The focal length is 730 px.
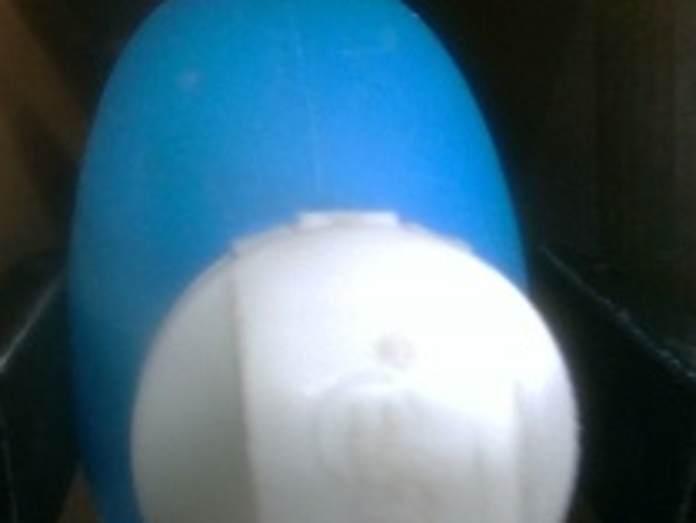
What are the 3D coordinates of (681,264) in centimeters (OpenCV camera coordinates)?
(3.6, 0.0, 8.6)

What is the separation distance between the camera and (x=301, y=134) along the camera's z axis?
0.253 feet

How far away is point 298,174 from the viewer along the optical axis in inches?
2.95

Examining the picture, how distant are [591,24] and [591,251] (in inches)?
1.39

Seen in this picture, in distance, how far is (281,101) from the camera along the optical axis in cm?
7.9

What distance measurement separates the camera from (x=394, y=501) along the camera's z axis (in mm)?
55

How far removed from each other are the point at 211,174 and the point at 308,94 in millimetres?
14

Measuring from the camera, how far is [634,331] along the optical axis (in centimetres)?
7.8

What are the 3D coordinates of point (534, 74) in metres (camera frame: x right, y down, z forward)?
(0.032, -0.033, 0.133)

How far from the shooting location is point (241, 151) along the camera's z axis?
76 mm

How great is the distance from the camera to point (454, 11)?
16.4cm

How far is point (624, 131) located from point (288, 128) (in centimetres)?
5.5

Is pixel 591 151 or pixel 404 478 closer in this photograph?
pixel 404 478

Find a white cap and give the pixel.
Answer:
[357,421]

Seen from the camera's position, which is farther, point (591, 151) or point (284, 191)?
point (591, 151)

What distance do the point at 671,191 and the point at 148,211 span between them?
0.067m

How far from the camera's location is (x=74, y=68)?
0.160 metres
